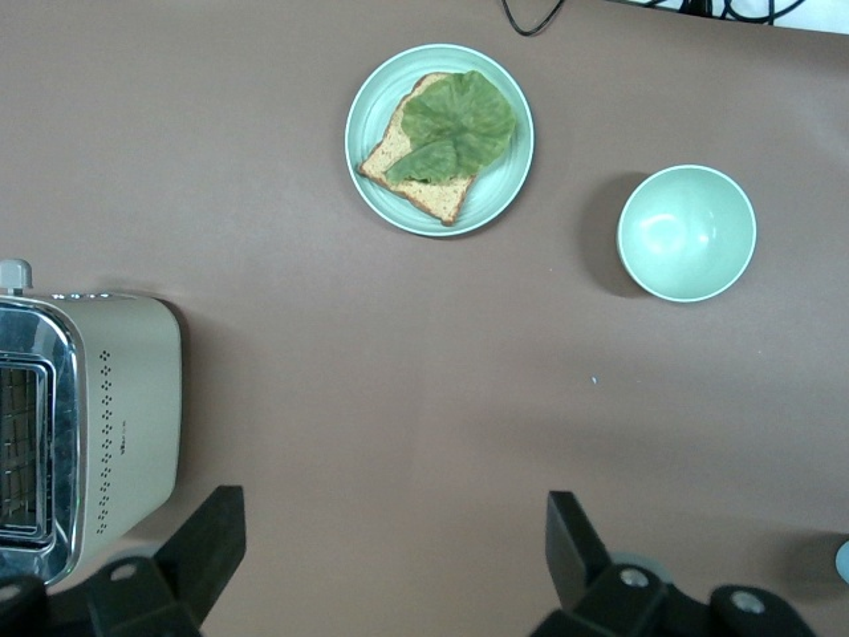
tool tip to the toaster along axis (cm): 26.7
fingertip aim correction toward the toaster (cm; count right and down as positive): (-27.6, -0.7)
